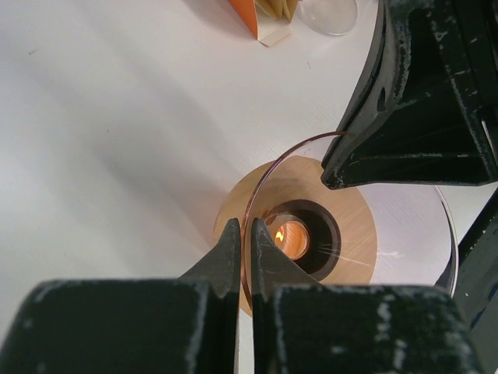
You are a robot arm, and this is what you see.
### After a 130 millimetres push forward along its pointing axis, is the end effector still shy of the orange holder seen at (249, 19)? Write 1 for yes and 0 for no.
1

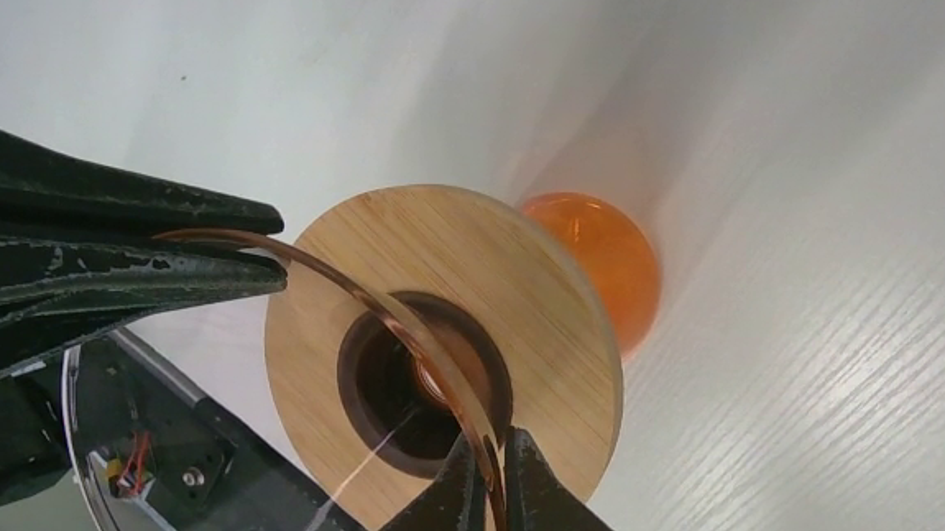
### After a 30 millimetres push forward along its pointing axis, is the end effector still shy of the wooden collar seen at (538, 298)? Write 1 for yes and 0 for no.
1

